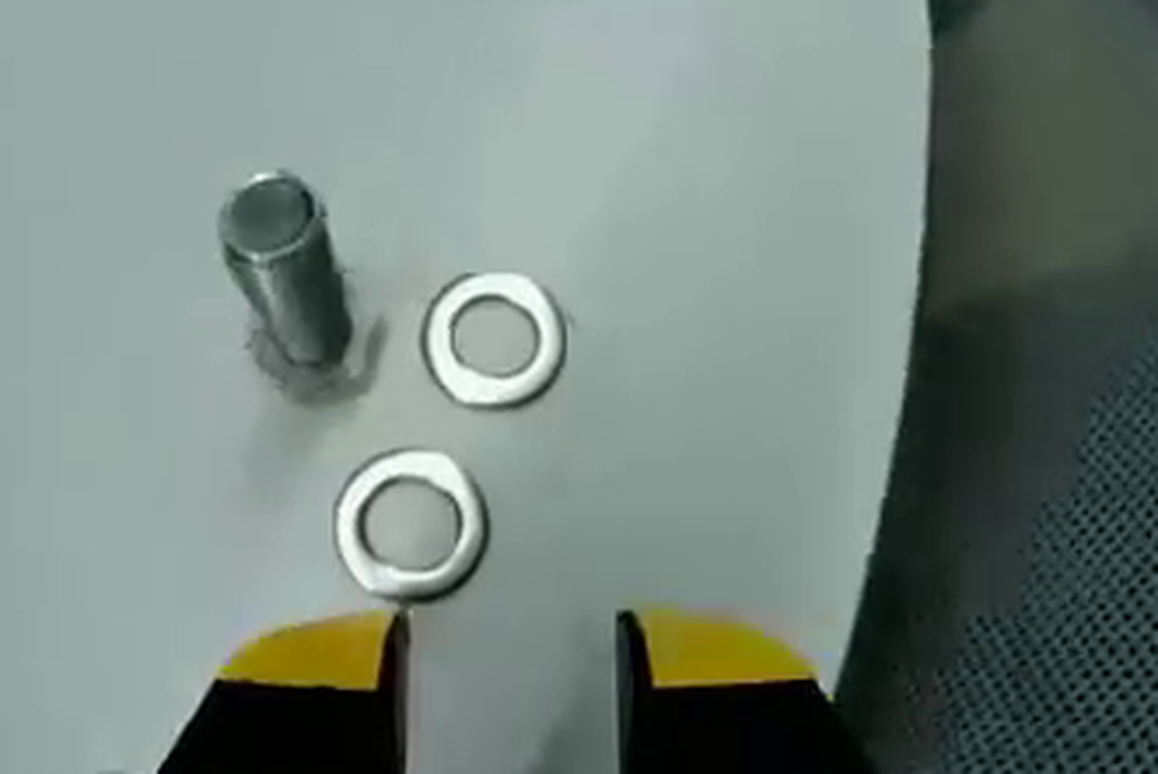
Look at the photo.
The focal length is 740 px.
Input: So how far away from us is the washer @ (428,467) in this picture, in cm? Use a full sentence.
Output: The washer @ (428,467) is at a depth of 17.6 cm.
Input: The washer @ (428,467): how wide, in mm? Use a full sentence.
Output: The breadth of the washer @ (428,467) is about 35 mm.
